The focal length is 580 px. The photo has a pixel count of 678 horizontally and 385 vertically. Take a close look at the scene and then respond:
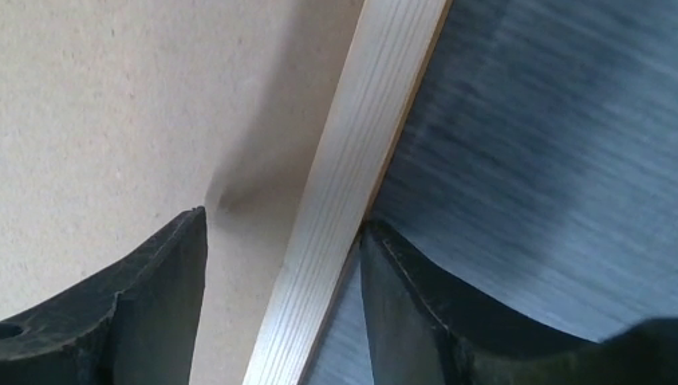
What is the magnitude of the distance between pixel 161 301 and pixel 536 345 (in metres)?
0.060

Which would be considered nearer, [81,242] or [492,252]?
[492,252]

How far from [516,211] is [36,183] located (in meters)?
0.143

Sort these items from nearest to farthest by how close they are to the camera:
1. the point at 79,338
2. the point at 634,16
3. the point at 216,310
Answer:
1. the point at 79,338
2. the point at 634,16
3. the point at 216,310

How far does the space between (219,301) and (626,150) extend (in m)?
0.120

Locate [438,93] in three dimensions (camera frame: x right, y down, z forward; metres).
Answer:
(0.023, -0.024, 0.139)

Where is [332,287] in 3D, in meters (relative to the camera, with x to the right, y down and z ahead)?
(-0.002, 0.027, 0.168)

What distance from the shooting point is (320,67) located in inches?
5.54

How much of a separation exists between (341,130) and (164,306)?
66 millimetres

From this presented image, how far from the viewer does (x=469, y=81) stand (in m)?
0.136

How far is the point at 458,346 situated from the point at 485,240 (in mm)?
86

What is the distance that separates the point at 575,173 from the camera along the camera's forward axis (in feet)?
0.453

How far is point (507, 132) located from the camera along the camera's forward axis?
0.454ft

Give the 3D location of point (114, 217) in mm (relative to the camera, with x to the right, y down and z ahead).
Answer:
(-70, 8, 175)

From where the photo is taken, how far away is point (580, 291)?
0.151m

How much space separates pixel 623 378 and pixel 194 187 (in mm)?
138

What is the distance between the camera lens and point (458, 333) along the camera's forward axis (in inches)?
2.96

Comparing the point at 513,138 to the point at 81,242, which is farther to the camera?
the point at 81,242

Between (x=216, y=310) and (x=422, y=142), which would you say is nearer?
(x=422, y=142)

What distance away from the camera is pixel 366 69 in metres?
0.138

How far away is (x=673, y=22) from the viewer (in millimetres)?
120

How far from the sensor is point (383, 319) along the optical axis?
11.0 cm

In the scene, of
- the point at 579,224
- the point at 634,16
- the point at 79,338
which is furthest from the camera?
the point at 579,224
